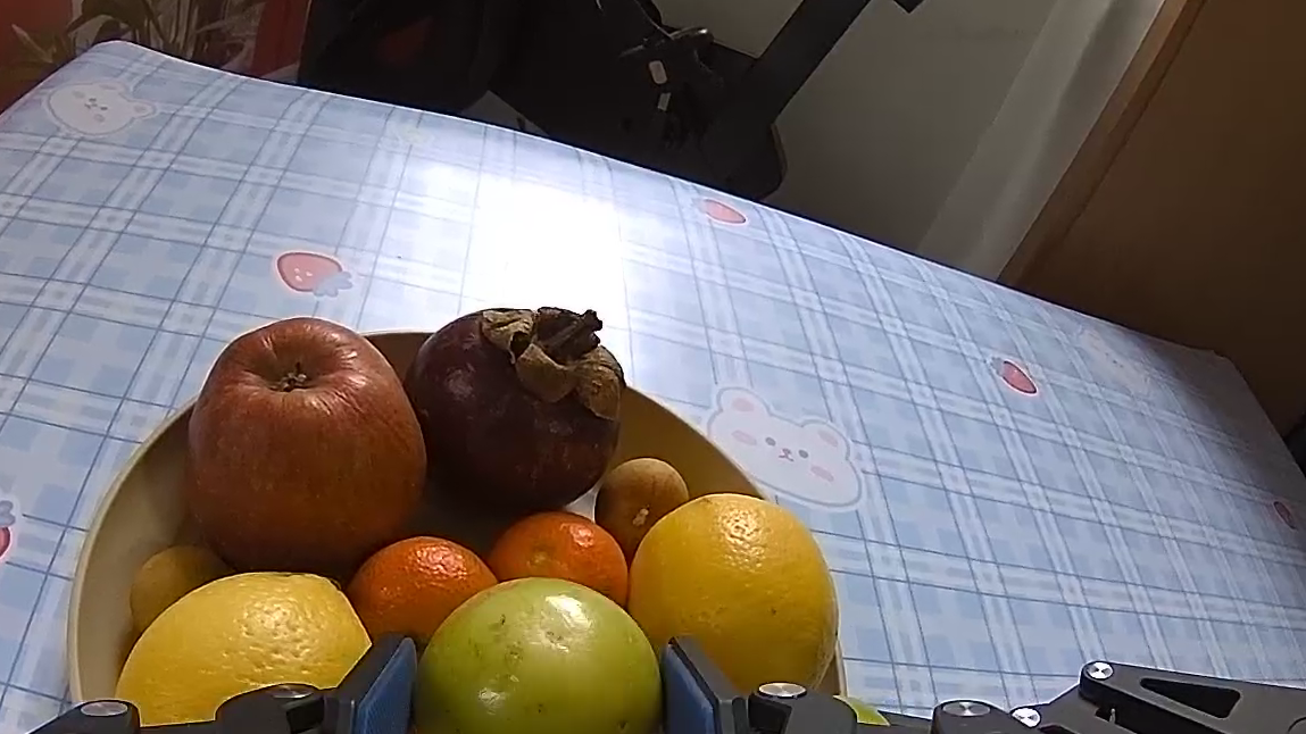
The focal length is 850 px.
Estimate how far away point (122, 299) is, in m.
0.271
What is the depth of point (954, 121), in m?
1.086
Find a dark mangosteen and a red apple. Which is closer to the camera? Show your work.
Dark mangosteen: pixel (517, 410), depth ~ 21.4 cm
Red apple: pixel (307, 444), depth ~ 17.9 cm
Comparison: 17.9 < 21.4
Closer: red apple
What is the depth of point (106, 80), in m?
0.374
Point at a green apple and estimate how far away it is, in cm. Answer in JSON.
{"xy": [540, 700], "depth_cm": 12.5}
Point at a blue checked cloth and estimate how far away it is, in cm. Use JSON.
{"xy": [949, 410], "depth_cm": 35.7}
